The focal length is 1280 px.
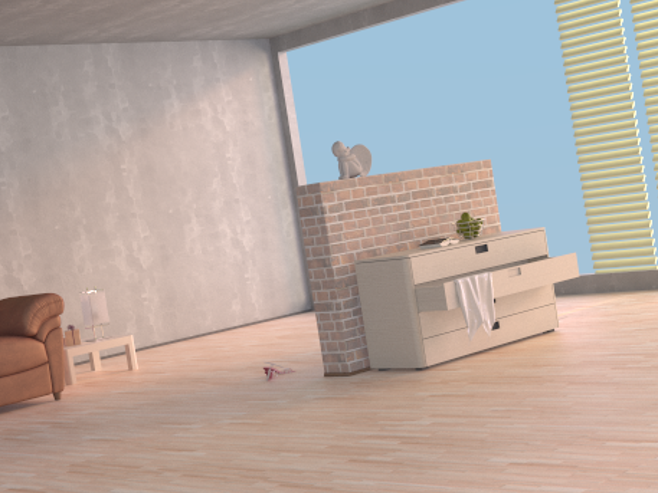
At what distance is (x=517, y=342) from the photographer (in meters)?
7.15

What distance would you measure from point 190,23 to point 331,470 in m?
6.07

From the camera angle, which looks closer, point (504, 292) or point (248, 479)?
point (248, 479)

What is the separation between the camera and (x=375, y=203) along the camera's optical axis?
7.12 m

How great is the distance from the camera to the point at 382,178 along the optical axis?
23.5ft

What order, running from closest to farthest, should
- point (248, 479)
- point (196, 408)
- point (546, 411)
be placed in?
point (248, 479)
point (546, 411)
point (196, 408)

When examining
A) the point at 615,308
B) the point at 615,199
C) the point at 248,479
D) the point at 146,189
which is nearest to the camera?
the point at 248,479

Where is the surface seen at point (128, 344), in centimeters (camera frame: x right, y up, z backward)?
(-138, -68, -896)

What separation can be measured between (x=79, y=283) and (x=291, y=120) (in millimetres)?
2553

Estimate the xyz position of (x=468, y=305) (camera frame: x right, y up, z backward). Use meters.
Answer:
(0.72, -0.31, -6.57)

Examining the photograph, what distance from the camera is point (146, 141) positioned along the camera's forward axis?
34.5ft

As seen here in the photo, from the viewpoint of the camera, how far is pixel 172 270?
10.6m

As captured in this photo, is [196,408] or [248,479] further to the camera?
[196,408]

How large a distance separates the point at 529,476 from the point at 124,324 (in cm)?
668

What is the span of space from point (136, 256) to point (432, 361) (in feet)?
14.1

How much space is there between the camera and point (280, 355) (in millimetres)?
8394

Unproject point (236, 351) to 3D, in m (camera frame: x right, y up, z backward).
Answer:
(-0.65, -0.74, -9.09)

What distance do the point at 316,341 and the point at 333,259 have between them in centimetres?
213

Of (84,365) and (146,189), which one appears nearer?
(84,365)

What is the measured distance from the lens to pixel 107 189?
33.6ft

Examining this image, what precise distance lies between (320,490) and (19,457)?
221 centimetres

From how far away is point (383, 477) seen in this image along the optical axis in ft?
14.1

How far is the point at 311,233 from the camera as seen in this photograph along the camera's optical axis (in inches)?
274
